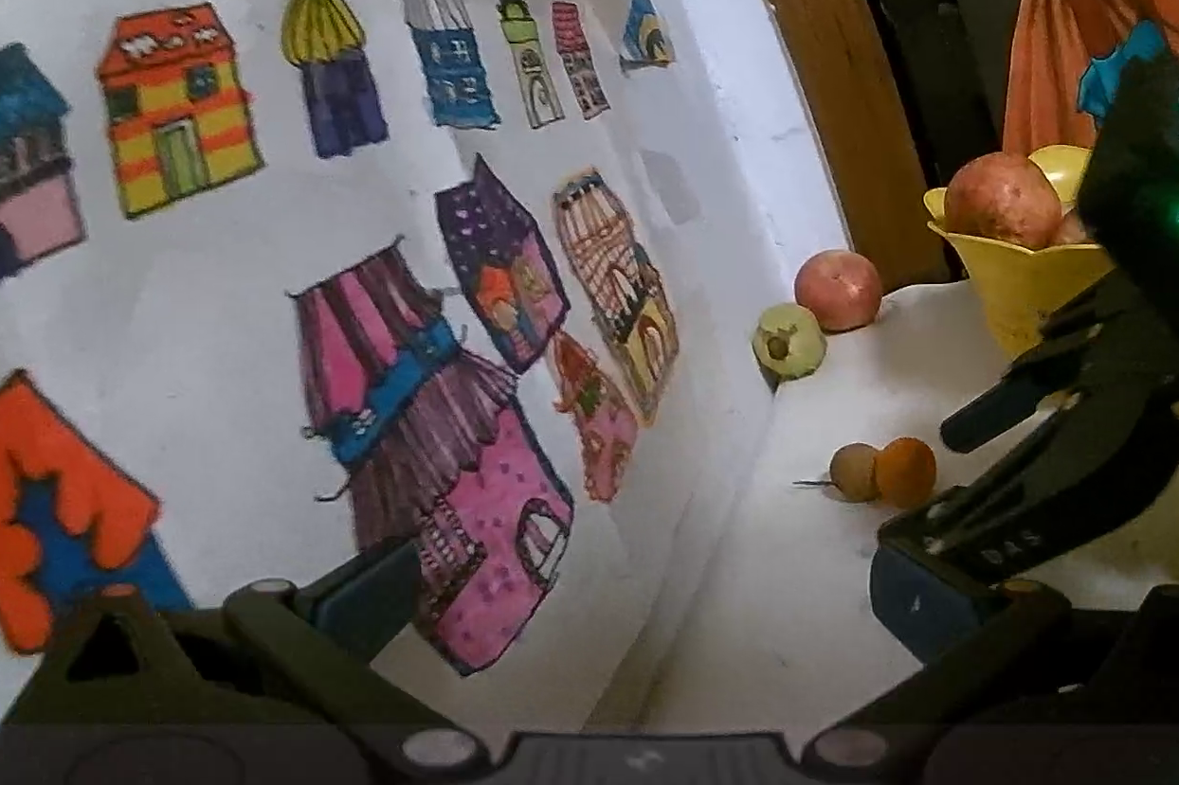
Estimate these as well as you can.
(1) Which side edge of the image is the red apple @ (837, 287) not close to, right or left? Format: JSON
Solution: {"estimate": "left"}
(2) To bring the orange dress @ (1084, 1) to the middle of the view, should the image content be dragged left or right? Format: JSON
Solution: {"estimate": "left"}
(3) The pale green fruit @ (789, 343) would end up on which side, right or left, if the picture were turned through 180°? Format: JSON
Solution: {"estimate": "left"}
